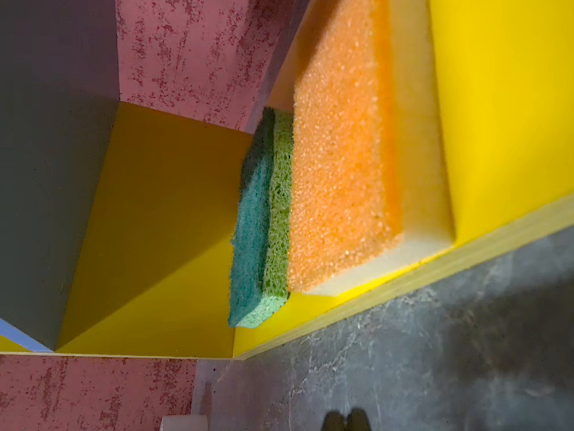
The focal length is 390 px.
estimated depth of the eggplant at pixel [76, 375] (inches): Eggplant not found
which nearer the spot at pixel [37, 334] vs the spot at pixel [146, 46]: spot at pixel [37, 334]
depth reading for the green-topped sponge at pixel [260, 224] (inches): 8.5
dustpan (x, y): No dustpan visible
